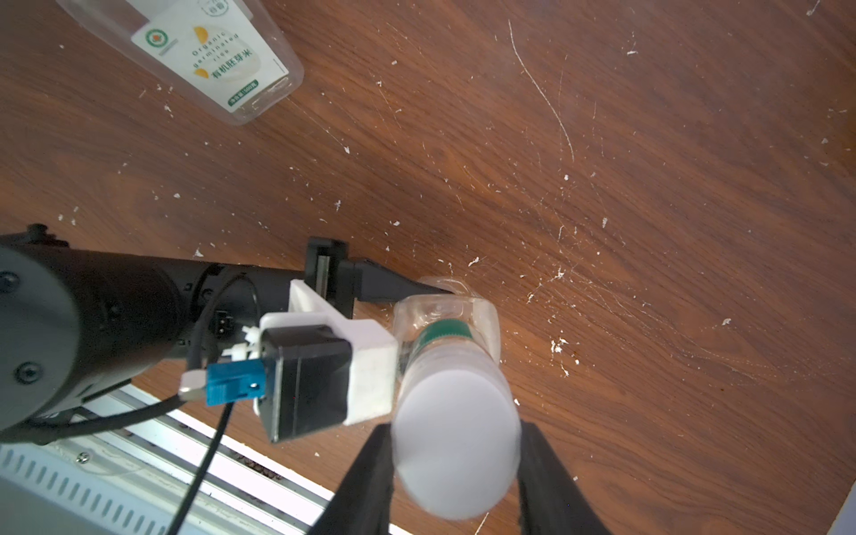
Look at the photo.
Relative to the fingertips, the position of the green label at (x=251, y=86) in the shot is higher.
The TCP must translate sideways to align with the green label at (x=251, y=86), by 16.1 cm to the left.
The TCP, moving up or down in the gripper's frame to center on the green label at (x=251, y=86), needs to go 10.4 cm up.
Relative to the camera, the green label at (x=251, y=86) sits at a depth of 24.6 cm.
